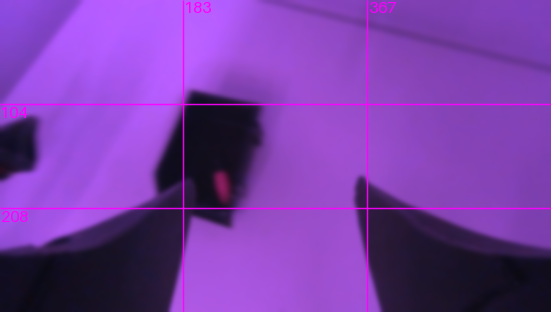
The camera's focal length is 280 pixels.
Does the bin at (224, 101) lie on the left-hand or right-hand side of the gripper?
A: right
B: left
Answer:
B
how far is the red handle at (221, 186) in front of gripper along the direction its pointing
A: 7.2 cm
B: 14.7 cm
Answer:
B
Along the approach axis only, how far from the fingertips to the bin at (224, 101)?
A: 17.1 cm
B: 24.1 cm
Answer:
B
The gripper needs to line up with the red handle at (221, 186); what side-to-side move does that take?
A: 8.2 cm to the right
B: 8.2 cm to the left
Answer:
B
